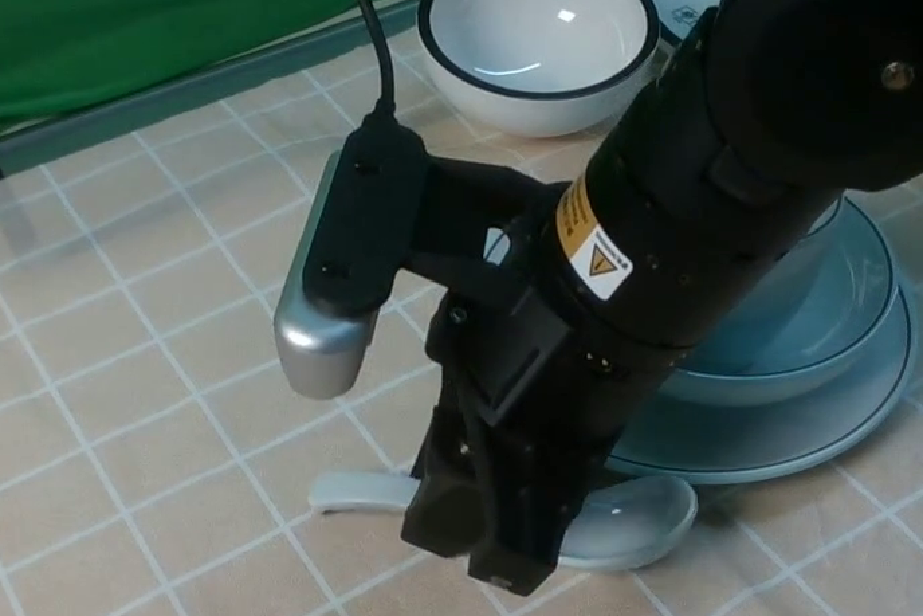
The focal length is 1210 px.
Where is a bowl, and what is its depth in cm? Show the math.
Position in the image: (535, 14)
Endpoints: (421, 42), (656, 42)
Size in the image = 656 - 421 = 235 px
Actual size ~ 10.8 cm
Depth = focal length * actual size / size in the image = 1210 * 10.8 / 235 = 55.6 cm
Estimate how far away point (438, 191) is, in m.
0.349
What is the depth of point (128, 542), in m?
0.450
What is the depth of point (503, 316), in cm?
34.2
